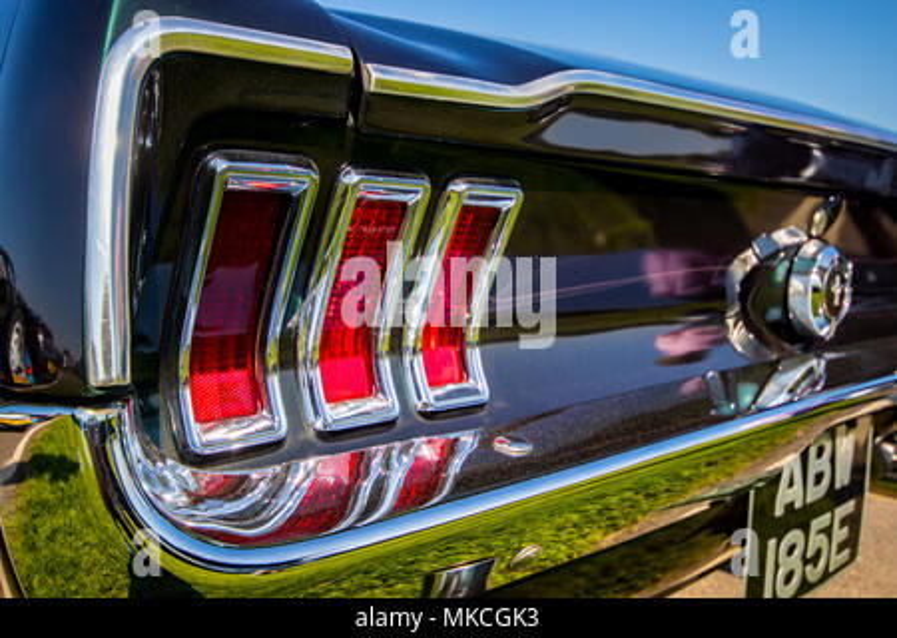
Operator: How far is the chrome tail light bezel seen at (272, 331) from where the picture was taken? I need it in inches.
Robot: About 35.9 in.
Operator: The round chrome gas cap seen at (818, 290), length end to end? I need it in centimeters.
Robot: About 9.6 cm.
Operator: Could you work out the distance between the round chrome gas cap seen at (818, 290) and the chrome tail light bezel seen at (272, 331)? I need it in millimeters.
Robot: About 592 mm apart.
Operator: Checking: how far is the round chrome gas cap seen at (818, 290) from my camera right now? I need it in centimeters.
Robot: Maybe 123.3 cm.
